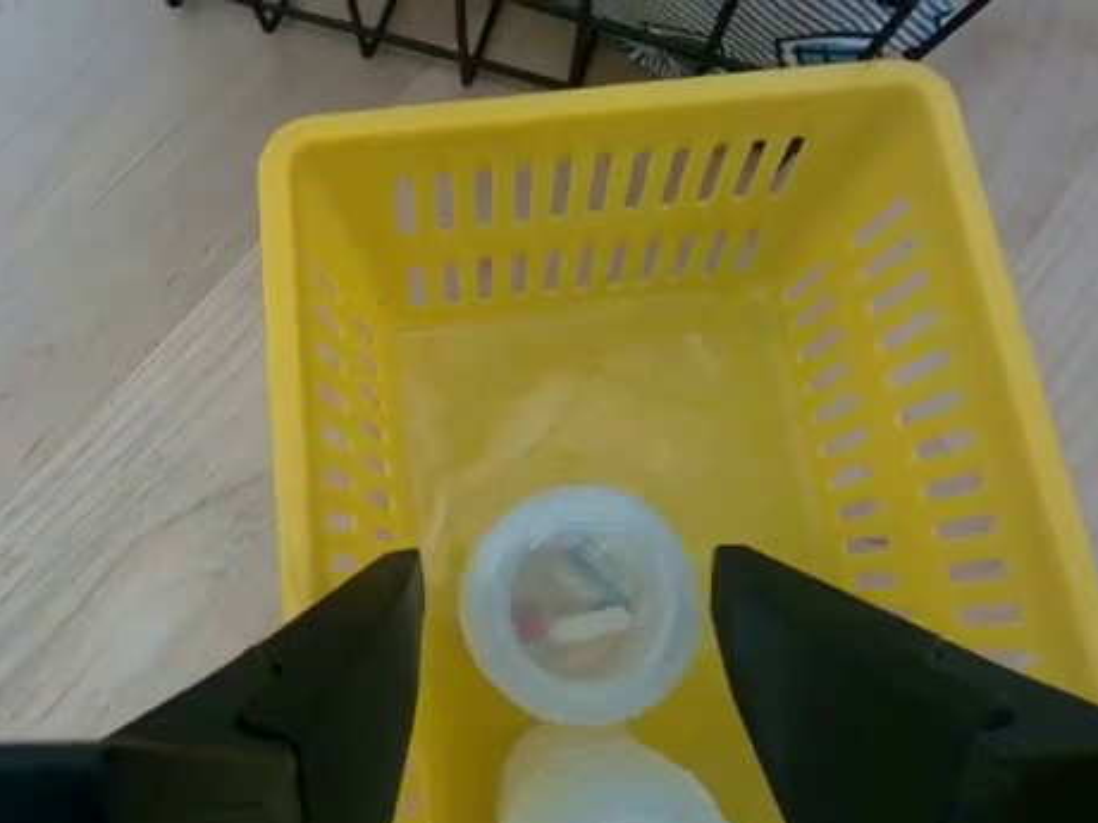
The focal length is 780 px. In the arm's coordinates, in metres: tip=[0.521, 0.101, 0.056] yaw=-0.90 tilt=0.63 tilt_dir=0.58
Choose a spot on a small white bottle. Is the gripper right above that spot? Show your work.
Small white bottle: pixel (581, 602)
Going straight down, the gripper lands at: (544, 590)
Gap right in the image ≈ 0.007 m
Gap up in the image ≈ -0.002 m
Image right, in the arm's axes = (cos(yaw), sin(yaw)) = (cos(-0.90), sin(-0.90)) = (0.622, -0.783)
Image up, in the arm's axes = (-sin(yaw), cos(yaw)) = (0.783, 0.622)
Move = gap right × image right + gap up × image up = 0.007 × (0.622, -0.783) + (-0.002) × (0.783, 0.622) = (0.003, -0.007) m
Goal = tip + move = (0.521, 0.101) + (0.003, -0.007) = (0.524, 0.094) m
Distance to move = √(0.003² + (-0.007)²) = 0.008 m
Lined up (within 0.02 m)? 0.008 < 0.02, so yes
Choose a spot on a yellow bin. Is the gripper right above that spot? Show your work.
Yellow bin: pixel (337, 454)
Going straight down, the gripper lands at: (544, 590)
Gap right in the image ≈ -0.034 m
Gap up in the image ≈ 0.020 m
Image right, in the arm's axes = (cos(yaw), sin(yaw)) = (cos(-0.90), sin(-0.90)) = (0.622, -0.783)
Image up, in the arm's axes = (-sin(yaw), cos(yaw)) = (0.783, 0.622)
Move = gap right × image right + gap up × image up = -0.034 × (0.622, -0.783) + 0.020 × (0.783, 0.622) = (-0.005, 0.039) m
Goal = tip + move = (0.521, 0.101) + (-0.005, 0.039) = (0.516, 0.140) m
Distance to move = √((-0.005)² + 0.039²) = 0.039 m
Lined up (within 0.02 m)? 0.039 ≥ 0.02, so no
